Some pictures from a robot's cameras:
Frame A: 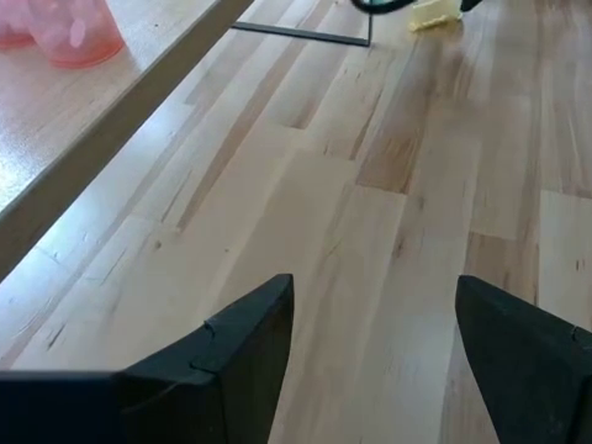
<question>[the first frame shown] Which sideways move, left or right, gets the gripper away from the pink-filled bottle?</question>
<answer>right</answer>
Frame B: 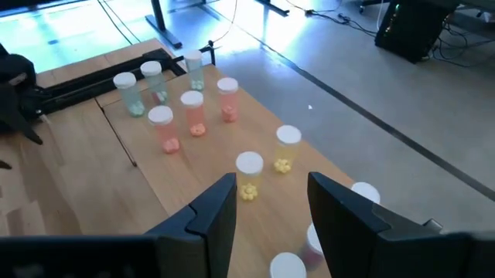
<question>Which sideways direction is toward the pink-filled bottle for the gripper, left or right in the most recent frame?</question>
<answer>left</answer>
